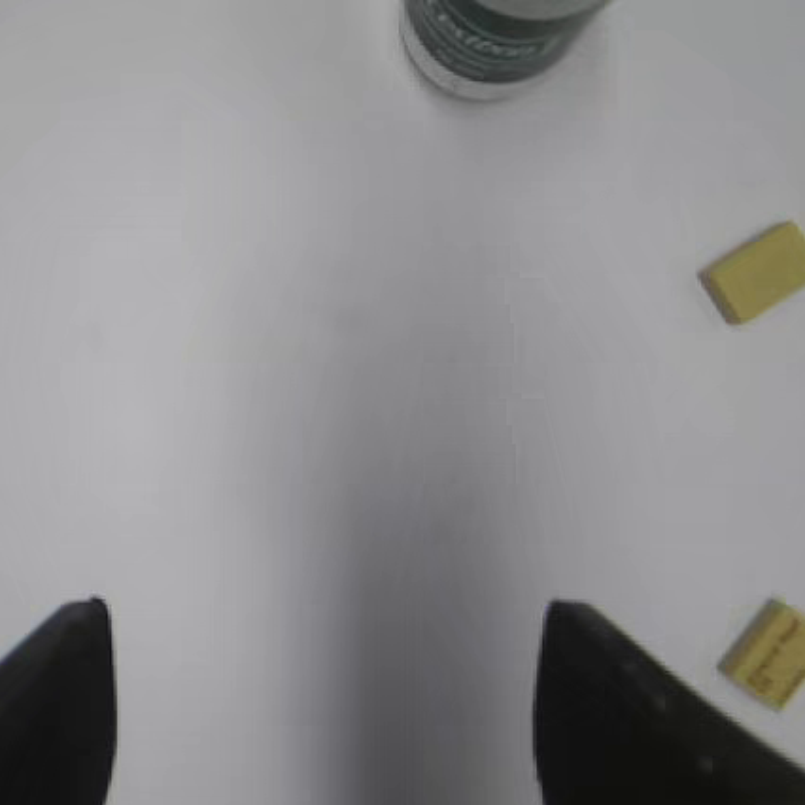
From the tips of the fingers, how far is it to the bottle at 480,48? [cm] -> 20.5 centimetres
